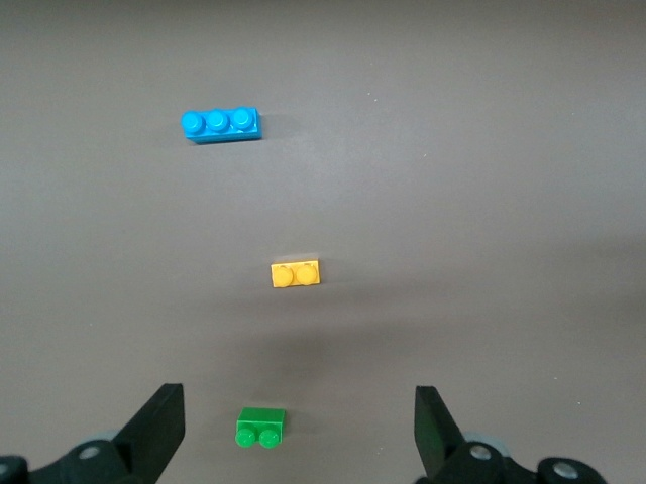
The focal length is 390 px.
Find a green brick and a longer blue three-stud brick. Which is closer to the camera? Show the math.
Green brick: at (258, 424), depth ≈ 53.7 cm
Longer blue three-stud brick: at (218, 125), depth ≈ 48.8 cm
Compare the depths: 48.8 < 53.7
Closer to the camera: longer blue three-stud brick
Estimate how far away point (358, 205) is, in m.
0.545
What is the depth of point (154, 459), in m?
0.124
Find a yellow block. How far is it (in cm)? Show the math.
Location: (288, 274)
Opposite edges: (271, 276), (318, 272)
Apparent size = sqrt((318 - 271)^2 + (276 - 272)^2) = 47 px
True size ≈ 6.0 cm
Depth = focal length * true size / apparent size = 390 * 6.0 / 47 = 49.8 cm
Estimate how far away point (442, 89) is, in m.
0.529
